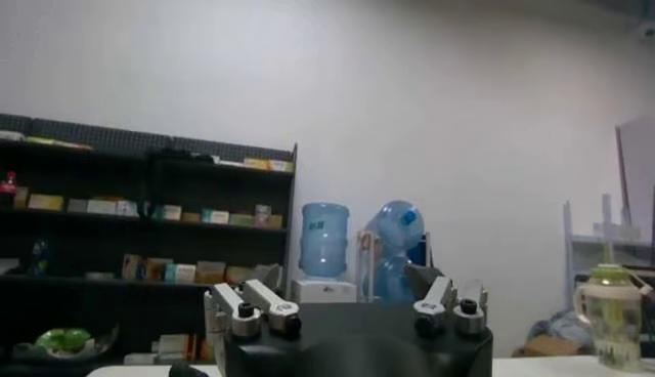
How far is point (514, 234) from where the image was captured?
7.878 feet

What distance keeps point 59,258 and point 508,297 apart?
272.1 cm

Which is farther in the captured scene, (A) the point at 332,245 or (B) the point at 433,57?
(B) the point at 433,57

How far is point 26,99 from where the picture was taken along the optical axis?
181.0 centimetres

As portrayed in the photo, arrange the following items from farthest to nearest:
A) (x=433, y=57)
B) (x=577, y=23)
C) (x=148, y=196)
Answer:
(x=577, y=23) > (x=433, y=57) > (x=148, y=196)

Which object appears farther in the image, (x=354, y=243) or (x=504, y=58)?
(x=504, y=58)

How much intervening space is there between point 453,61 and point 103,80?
7.586 feet

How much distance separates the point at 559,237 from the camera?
8.173 feet

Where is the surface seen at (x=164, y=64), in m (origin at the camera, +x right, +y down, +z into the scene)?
(-0.978, -0.775, 2.006)

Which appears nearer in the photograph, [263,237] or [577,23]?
[263,237]

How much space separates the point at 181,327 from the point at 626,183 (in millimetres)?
3398

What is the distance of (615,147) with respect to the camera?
2.745 m

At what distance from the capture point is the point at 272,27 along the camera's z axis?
2197 millimetres

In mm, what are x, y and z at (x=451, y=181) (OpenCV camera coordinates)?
(862, -84, 2341)

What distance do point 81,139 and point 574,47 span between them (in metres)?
3.665

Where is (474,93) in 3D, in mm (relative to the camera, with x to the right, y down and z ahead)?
(1087, -741, 2491)

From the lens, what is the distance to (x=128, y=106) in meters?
1.928

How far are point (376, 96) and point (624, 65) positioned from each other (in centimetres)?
236.3

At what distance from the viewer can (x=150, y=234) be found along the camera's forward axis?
6.063ft

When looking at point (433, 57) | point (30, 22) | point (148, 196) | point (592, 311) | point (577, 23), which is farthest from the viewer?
point (577, 23)

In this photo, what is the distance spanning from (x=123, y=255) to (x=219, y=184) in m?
0.627

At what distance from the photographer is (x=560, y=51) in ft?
9.012

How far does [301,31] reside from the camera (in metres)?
2.240
